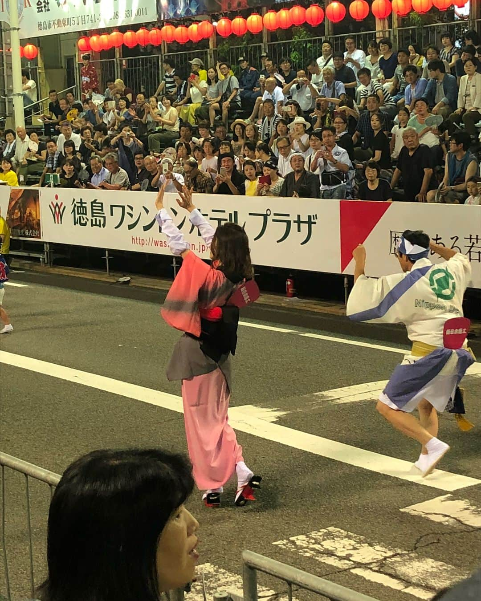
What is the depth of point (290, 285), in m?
14.500
